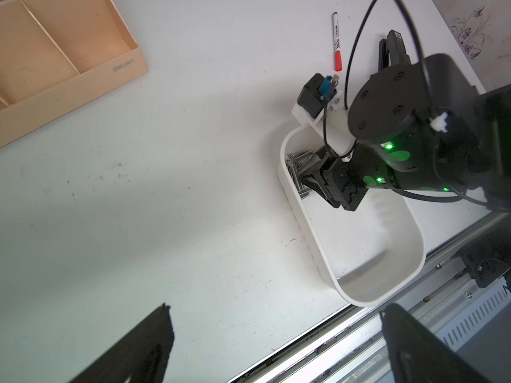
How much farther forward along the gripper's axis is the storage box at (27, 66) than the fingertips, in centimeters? About 25.1cm.
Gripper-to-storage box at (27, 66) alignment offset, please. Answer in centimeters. 32.0cm to the left and 9.6cm up, then it's aligned.
